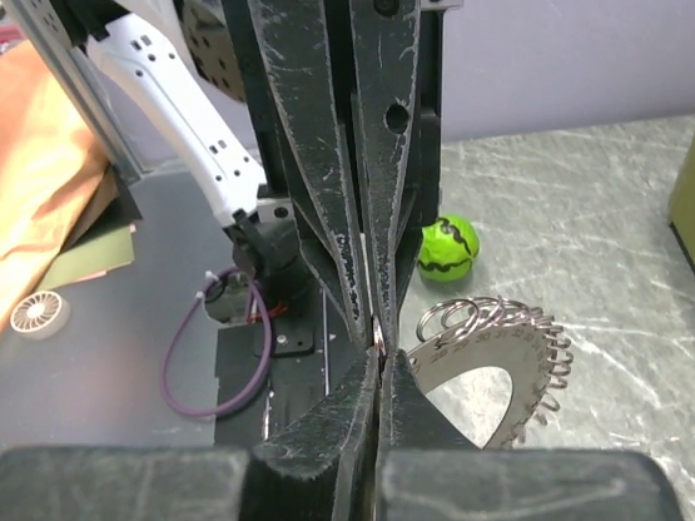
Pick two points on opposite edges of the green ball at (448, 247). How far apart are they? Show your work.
Actual size ≈ 7.6 cm
Endpoints: (448, 216), (448, 281)
Size in the image = 281 - 216 = 65 px
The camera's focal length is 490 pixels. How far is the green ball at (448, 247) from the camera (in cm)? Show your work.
Distance = focal length × actual size / size in the image = 490 × 7.6 / 65 = 57.3 cm
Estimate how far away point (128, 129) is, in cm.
73.4
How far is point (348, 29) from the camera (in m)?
0.150
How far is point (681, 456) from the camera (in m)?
0.481
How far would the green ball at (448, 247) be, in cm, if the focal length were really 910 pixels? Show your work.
Distance = focal length × actual size / size in the image = 910 × 7.6 / 65 = 106.4 cm
